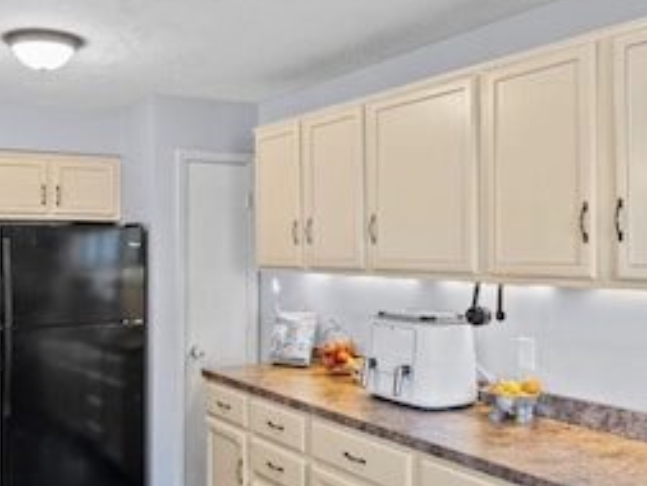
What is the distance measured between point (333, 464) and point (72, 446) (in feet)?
5.84

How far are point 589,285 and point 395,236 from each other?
88 centimetres

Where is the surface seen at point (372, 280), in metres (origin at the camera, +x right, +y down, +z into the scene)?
(0.22, 0.20, 3.86)

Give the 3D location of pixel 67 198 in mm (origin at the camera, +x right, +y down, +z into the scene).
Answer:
(-1608, -281, 4316)

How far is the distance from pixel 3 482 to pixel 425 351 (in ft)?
7.90

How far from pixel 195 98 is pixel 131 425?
2.01 meters

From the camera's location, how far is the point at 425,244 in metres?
2.97

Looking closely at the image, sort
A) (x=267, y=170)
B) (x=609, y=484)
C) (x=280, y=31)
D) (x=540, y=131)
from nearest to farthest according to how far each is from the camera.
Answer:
1. (x=609, y=484)
2. (x=540, y=131)
3. (x=280, y=31)
4. (x=267, y=170)

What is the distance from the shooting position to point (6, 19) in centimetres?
277

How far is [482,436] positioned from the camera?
2.59m

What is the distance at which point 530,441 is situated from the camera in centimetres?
255

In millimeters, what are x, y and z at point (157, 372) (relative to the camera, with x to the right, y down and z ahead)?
(-1006, 773, 4186)

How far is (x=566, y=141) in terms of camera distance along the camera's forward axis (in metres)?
2.47

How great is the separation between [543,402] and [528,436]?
13.5 inches

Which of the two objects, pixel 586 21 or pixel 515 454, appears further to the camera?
pixel 586 21

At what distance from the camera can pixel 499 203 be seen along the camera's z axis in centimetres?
268

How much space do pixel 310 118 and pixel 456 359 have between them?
1356 mm

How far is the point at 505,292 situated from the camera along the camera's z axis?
3143mm

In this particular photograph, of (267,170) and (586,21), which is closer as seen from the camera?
(586,21)

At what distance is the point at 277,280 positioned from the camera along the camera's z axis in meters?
4.55

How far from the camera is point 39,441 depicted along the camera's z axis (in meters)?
3.76

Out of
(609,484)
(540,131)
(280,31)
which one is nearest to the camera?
(609,484)

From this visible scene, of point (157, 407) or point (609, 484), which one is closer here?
point (609, 484)
